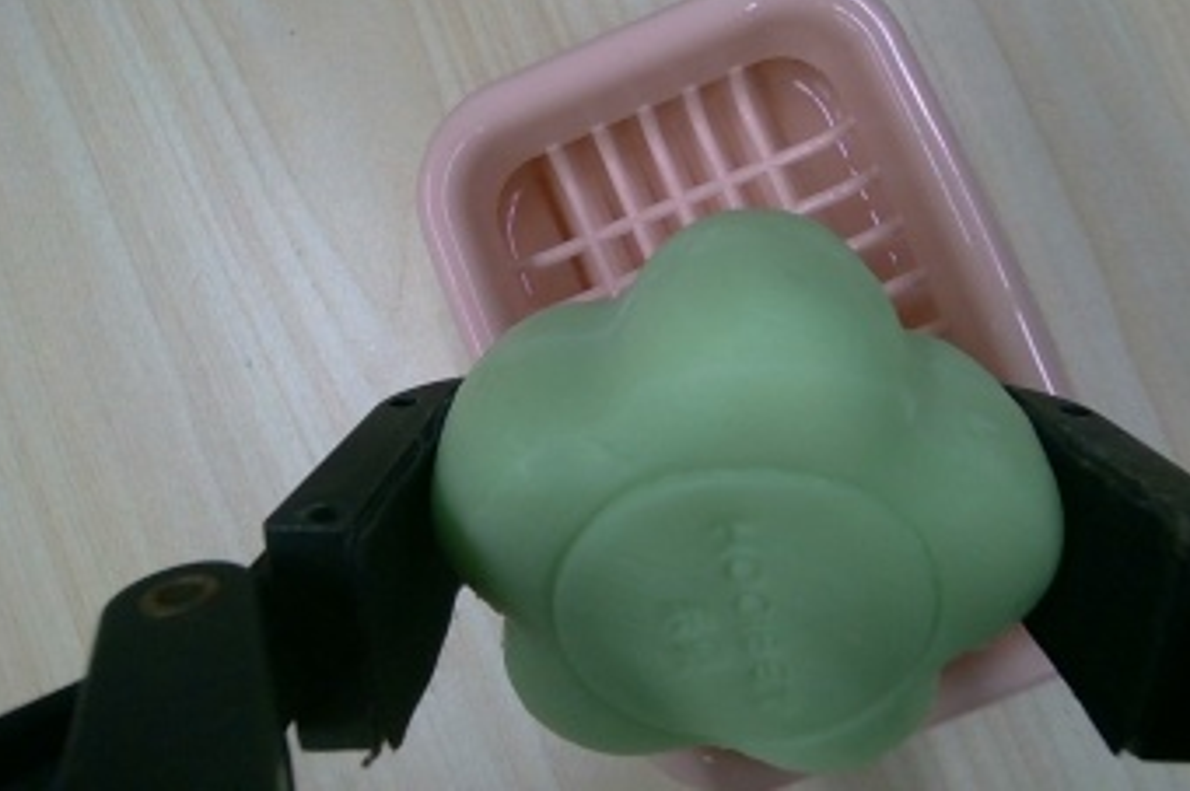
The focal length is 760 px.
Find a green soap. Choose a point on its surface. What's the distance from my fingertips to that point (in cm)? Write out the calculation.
Where the fingertips would meet: at (709, 429), depth ~ 11.2 cm
Green soap: at (750, 519), depth ~ 6.3 cm
Ahead = object depth - fingertip depth = 6.3 - 11.2 = -4.9 cm
Right of the fingertips ~ 0.0 cm
Down from the fingertips ~ 0.4 cm
Straight-line distance = sqrt(ahead**2 + right**2 + down**2) = sqrt((-4.9)**2 + 0.0**2 + 0.4**2) = 4.9 cm
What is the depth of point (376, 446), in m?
0.077
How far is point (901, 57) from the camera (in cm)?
11.7
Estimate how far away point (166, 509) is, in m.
0.158
